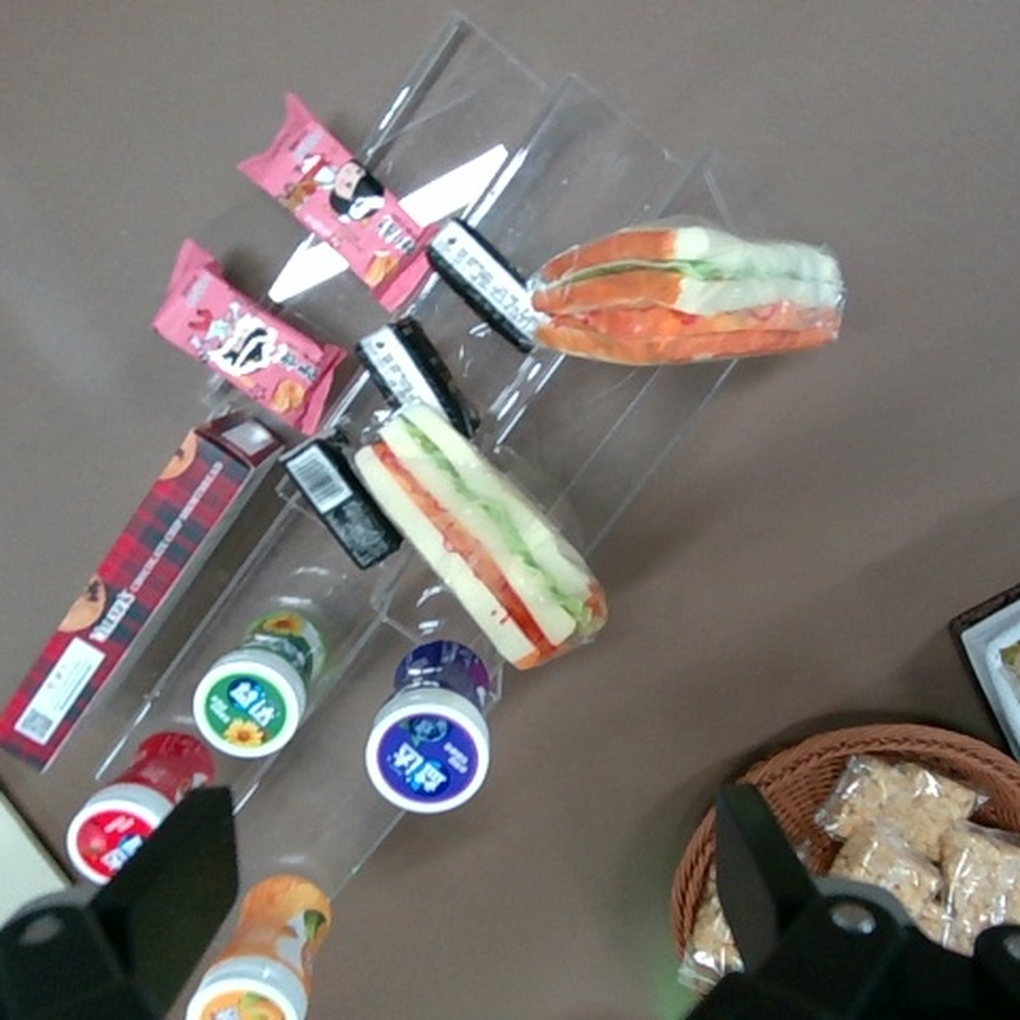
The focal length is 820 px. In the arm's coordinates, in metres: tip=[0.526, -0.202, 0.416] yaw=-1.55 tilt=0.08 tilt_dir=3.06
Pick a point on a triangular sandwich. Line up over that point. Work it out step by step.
Triangular sandwich: pixel (483, 536)
Where the gripper would land: (517, 535)
Offset right in the image ≈ -0.015 m
Offset up in the image ≈ -0.001 m
Image right, in the arm's axes = (cos(yaw), sin(yaw)) = (cos(-1.55), sin(-1.55)) = (0.021, -1.000)
Image up, in the arm's axes = (-sin(yaw), cos(yaw)) = (1.000, 0.021)
Move = offset right × image right + offset up × image up = -0.015 × (0.021, -1.000) + (-0.001) × (1.000, 0.021) = (-0.001, 0.015) m
Goal = tip + move = (0.526, -0.202) + (-0.001, 0.015) = (0.525, -0.187) m
Length of the move = √((-0.001)² + 0.015²) = 0.015 m
Lined up before moving (within 0.02 m)? 0.015 < 0.02, so yes
